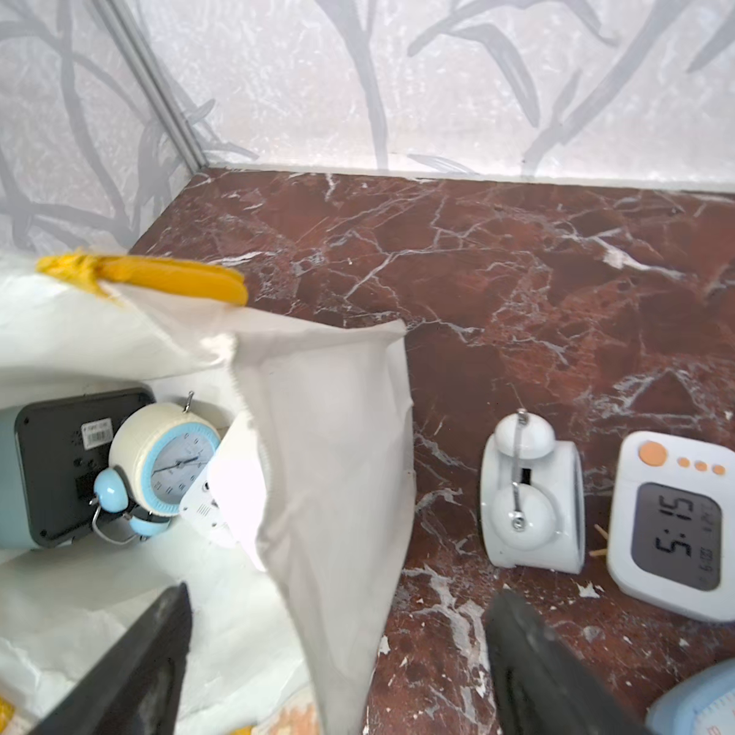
- Which one, the white twin-bell clock at (533, 509) or the white digital clock at (682, 528), is farther from the gripper's fingertips?
- The white digital clock.
- Is the gripper positioned left of the blue-grey box clock at (46, 470)? Answer yes or no.
- No.
- Does pushing the gripper 20 cm ahead make its fingertips overshoot the blue-grey box clock at (46, 470)? Answer yes or no.
- Yes.
